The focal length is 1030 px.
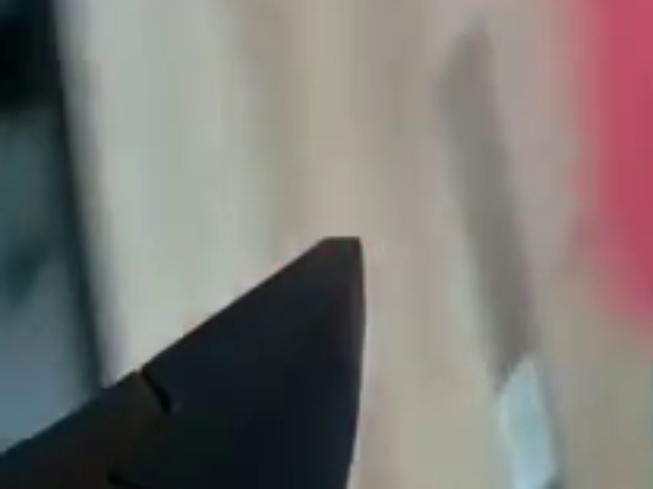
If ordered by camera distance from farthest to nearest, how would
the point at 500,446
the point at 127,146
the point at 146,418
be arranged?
the point at 127,146 > the point at 500,446 > the point at 146,418

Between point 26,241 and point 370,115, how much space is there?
0.513ft

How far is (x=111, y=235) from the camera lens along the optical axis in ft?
1.306

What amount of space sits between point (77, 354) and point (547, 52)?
219mm

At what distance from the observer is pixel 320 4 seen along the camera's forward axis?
336 mm

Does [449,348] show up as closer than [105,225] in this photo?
Yes

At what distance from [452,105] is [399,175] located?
0.030 metres

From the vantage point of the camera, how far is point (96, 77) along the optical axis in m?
0.387

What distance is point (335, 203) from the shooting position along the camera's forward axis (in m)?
0.347

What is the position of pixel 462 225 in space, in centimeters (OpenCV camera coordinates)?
(4.3, -0.6, 32.5)

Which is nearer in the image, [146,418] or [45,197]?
[146,418]

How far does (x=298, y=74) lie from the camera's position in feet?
1.131

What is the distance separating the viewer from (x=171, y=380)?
76 millimetres

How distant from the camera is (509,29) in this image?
0.998 ft

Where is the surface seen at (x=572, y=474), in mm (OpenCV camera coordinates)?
(77, 72, 324)

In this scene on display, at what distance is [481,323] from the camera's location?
1.079ft

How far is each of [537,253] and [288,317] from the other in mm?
239

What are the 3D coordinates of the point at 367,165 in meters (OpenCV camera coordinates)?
(0.014, -0.026, 0.338)

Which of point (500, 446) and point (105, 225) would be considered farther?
point (105, 225)

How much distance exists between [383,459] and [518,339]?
0.221 feet

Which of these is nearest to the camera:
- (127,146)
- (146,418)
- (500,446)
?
(146,418)

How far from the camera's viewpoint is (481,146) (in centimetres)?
31.7

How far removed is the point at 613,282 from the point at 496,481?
0.257ft
